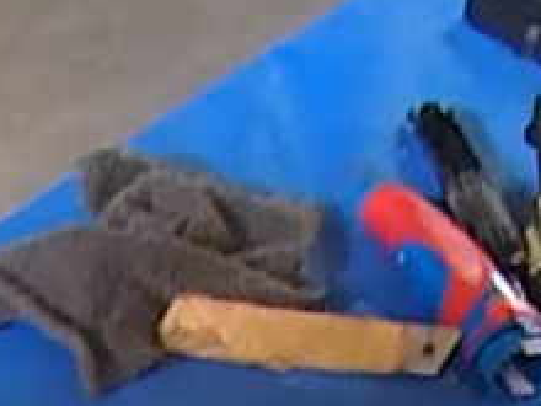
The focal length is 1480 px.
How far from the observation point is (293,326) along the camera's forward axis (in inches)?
21.86

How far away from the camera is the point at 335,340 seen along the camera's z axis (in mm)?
552

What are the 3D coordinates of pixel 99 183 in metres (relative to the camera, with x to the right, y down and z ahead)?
(-0.075, -0.009, 0.655)

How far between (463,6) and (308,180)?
199mm

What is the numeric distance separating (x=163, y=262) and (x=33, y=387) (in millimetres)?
67

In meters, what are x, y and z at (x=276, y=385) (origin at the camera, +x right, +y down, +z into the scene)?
(0.002, 0.068, 0.549)

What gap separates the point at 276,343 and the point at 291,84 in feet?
0.720

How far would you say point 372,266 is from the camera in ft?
1.985

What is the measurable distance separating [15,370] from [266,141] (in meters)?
0.195

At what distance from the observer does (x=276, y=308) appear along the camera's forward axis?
56.0cm

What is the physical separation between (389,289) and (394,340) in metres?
0.051

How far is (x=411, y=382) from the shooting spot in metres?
0.543

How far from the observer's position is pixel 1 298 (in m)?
0.566

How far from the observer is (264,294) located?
1.873 feet

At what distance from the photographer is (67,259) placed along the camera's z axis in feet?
1.829

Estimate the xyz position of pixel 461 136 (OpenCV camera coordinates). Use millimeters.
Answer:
(89, -31, 689)

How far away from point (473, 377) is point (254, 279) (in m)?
0.095

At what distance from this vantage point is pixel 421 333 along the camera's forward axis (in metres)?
0.545
